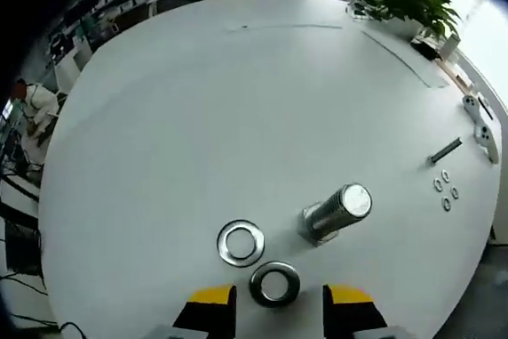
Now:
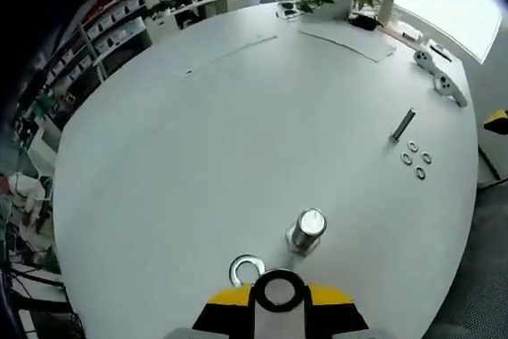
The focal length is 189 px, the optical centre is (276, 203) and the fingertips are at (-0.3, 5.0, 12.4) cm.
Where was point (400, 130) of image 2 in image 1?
[441, 155]
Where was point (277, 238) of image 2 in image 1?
[287, 216]
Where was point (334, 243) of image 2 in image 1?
[350, 241]
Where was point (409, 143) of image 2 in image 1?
[443, 172]
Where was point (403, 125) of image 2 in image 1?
[445, 151]
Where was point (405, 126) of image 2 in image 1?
[446, 153]
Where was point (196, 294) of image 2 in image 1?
[176, 253]
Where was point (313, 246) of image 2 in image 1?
[329, 236]
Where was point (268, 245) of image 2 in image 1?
[276, 218]
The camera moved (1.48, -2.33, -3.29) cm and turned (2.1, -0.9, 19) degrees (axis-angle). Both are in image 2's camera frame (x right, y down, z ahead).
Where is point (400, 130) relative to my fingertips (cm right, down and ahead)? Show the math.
In image 1: (441, 155)
Lens distortion: too large to triangulate
Depth by eye ≈ 19.8 cm
Right of the camera ≈ 16.7 cm
Down from the camera ≈ -9.8 cm
From the fingertips = (right, down, depth) − fingertips = (16.7, -9.8, 19.8) − (-0.3, 5.0, 12.4) = (17.0, -14.8, 7.4) cm
Would closing now pinch that exact spot? no
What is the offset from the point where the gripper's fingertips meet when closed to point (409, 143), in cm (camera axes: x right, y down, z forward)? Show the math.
In image 1: (443, 172)
Lens distortion: too large to triangulate
Depth by eye ≈ 21.9 cm
Right of the camera ≈ 20.0 cm
Down from the camera ≈ -8.9 cm
From the fingertips = (right, down, depth) − fingertips = (20.0, -8.9, 21.9) − (-0.3, 5.0, 12.4) = (20.3, -13.9, 9.5) cm
Would closing now pinch that exact spot? no
